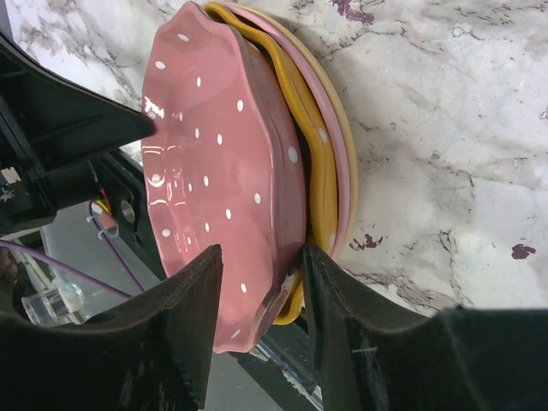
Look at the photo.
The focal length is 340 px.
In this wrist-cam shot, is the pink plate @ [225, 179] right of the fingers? no
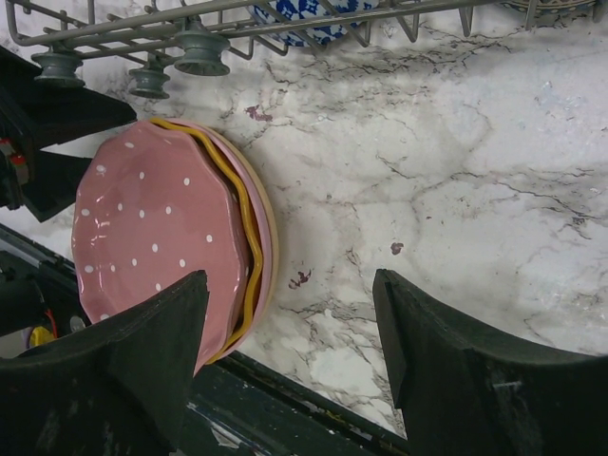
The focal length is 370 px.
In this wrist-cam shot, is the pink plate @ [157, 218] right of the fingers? no
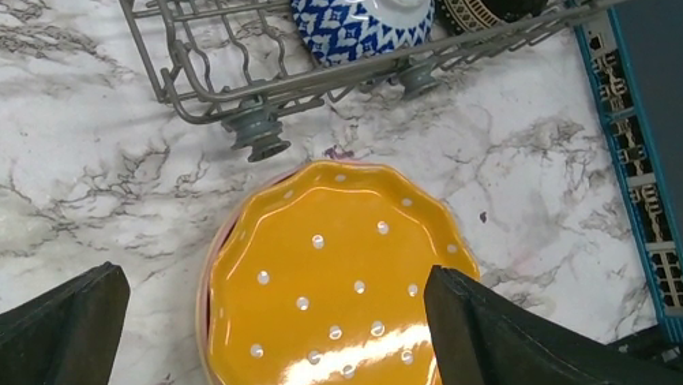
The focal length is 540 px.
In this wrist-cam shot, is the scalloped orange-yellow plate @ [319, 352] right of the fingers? yes
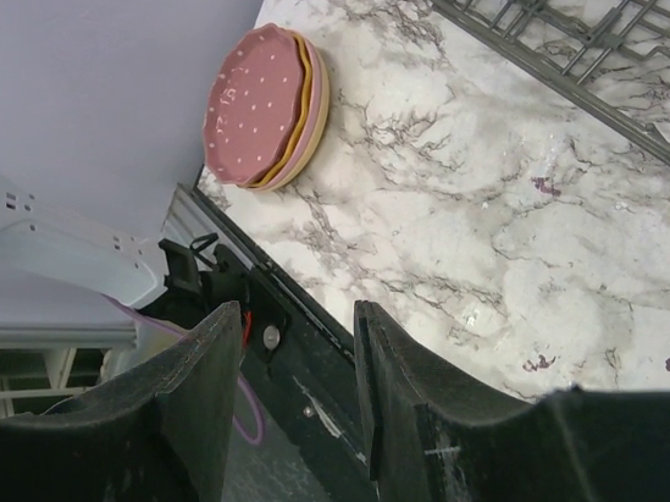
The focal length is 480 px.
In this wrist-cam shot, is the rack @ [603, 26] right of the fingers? yes
